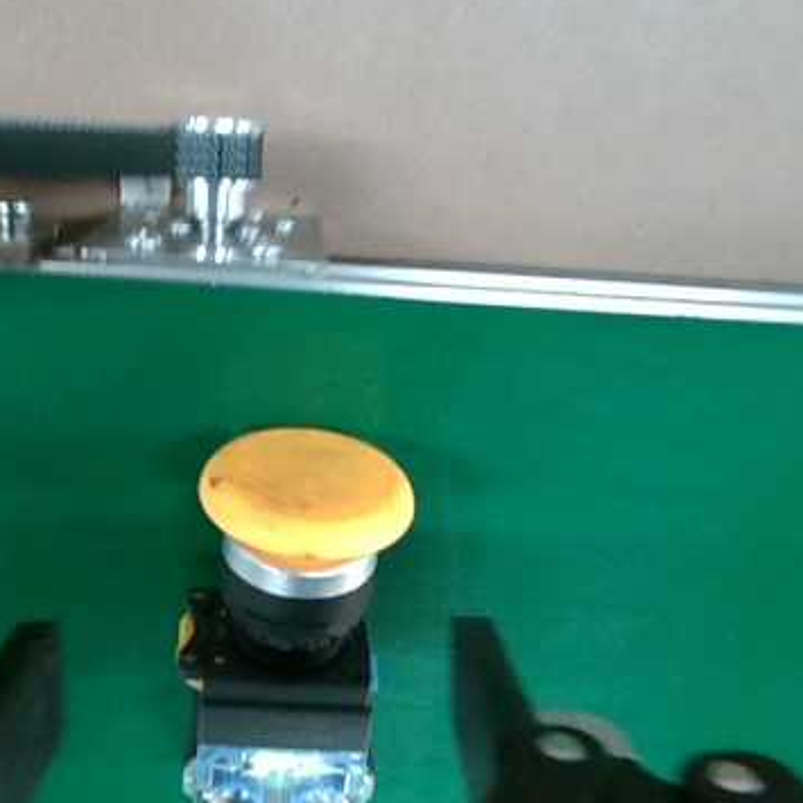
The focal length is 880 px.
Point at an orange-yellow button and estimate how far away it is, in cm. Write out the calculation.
Location: (308, 496)
Edge pixels: (202, 498), (412, 498)
Span in pixels = 412 - 202 = 210 px
True span ~ 3.9 cm
Depth = focal length * true span / span in pixels = 880 * 3.9 / 210 = 16.3 cm
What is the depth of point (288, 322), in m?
0.17
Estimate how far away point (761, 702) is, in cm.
19.7
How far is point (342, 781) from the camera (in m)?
0.17
